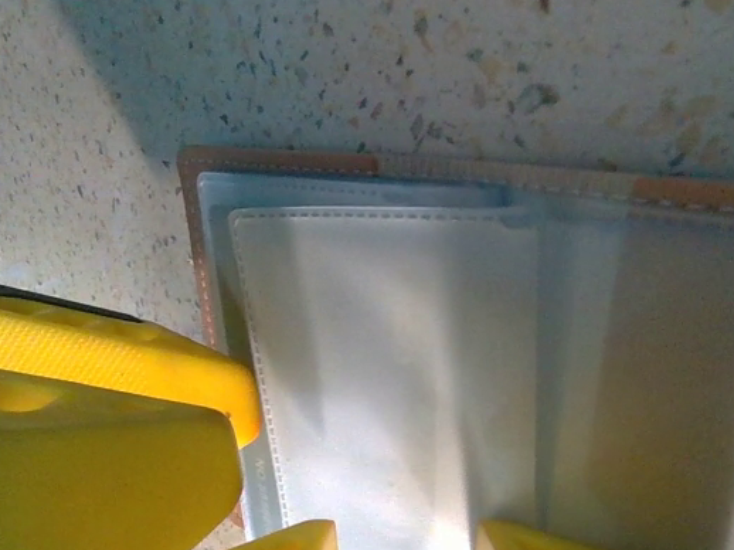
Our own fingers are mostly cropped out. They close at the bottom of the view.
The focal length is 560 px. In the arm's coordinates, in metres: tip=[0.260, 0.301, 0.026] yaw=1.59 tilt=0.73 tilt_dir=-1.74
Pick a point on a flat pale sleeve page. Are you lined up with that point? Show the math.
Flat pale sleeve page: at (396, 363)
Where the gripper would land, going straight down: (432, 526)
Error right in the picture ≈ -0.005 m
Error up in the picture ≈ 0.030 m
Picture right, in the arm's axes = (cos(yaw), sin(yaw)) = (cos(1.59), sin(1.59)) = (-0.019, 1.000)
Picture up, in the arm's axes = (-sin(yaw), cos(yaw)) = (-1.000, -0.019)
Move = error right × picture right + error up × picture up = -0.005 × (-0.019, 1.000) + 0.030 × (-1.000, -0.019) = (-0.030, -0.006) m
New position = tip + move = (0.260, 0.301) + (-0.030, -0.006) = (0.230, 0.295) m
Length of the move = √((-0.030)² + (-0.006)²) = 0.031 m
Lined up (within 0.02 m)? 0.031 ≥ 0.02, so no
